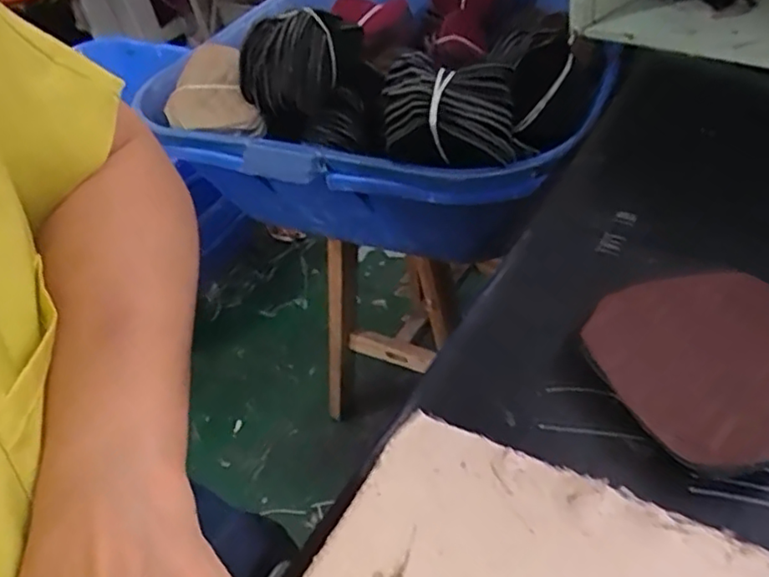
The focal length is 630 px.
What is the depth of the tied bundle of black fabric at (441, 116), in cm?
50.4
